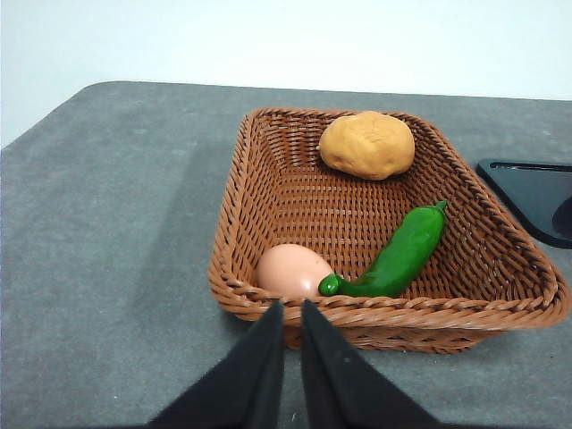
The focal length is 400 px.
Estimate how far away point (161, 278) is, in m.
0.30
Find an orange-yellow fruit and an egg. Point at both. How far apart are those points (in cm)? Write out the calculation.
Orange-yellow fruit: at (366, 144), depth ≈ 37.4 cm
Egg: at (294, 271), depth ≈ 24.0 cm
Offset across the image ≈ 11.9 cm
Depth offset = 37.4 − 24.0 = 13.4 cm
Distance = √(offset across the image² + depth offset²) = √(11.9² + 13.4²) = 17.9 cm
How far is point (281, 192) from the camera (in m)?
0.39
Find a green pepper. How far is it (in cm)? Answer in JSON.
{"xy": [398, 256], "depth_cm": 27.6}
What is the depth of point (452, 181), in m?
0.34
